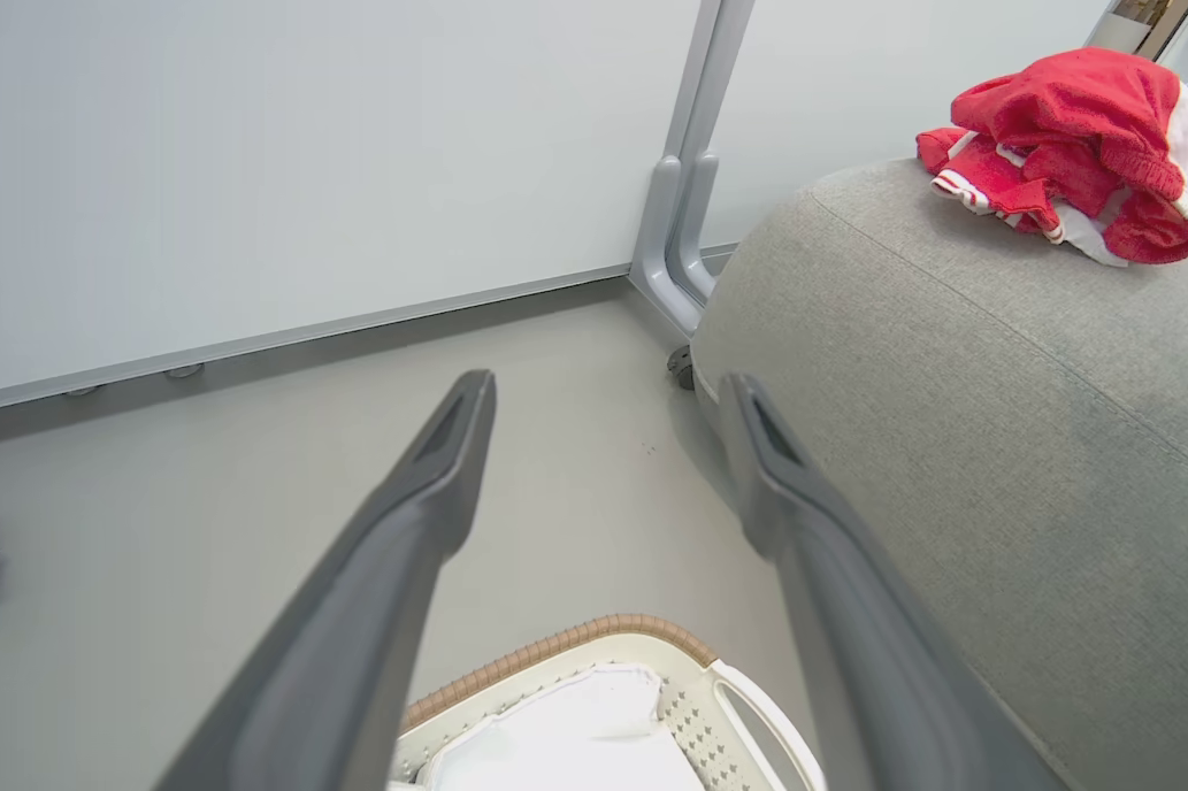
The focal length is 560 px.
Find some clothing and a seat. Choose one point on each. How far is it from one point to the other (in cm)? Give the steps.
Clothing: pixel (1086, 136), depth ≈ 37.6 cm
Seat: pixel (1006, 424), depth ≈ 37.5 cm
Gap in the image plane ≈ 21.3 cm
Depth gap = 37.6 − 37.5 = 0.1 cm
Total distance = √(gap in the image plane² + depth gap²) = √(21.3² + 0.1²) = 21.3 cm
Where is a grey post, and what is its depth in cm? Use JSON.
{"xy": [690, 193], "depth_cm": 80.1}
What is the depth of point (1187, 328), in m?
0.36
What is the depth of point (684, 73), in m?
0.68
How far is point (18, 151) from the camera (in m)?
0.42
